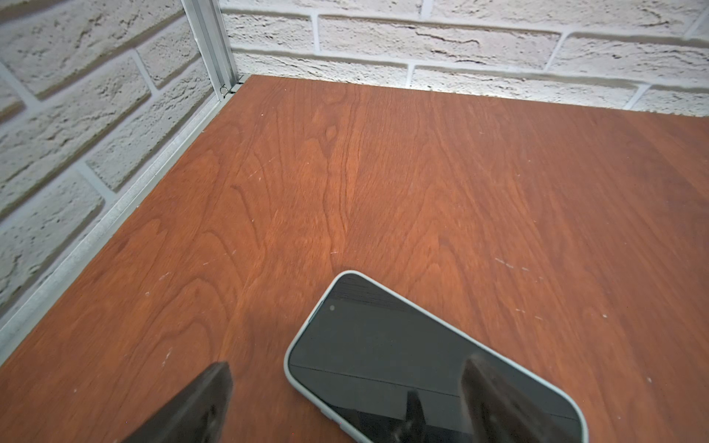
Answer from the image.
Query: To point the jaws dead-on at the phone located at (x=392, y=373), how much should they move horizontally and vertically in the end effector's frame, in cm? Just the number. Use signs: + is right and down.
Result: (2.4, 4.0)
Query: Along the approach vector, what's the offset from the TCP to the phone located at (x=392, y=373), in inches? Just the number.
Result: 1.0
